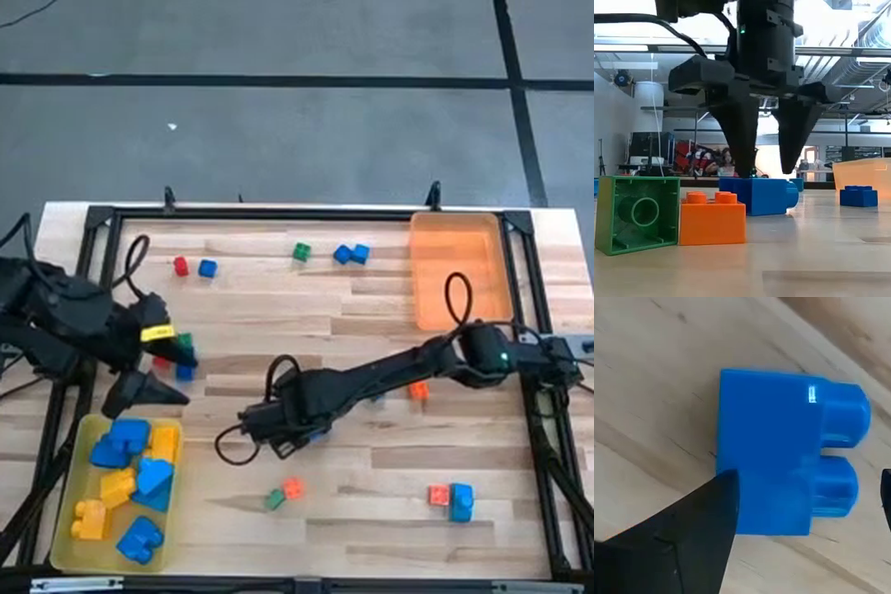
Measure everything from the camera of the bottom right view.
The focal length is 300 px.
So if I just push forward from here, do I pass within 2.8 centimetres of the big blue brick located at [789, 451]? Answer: yes
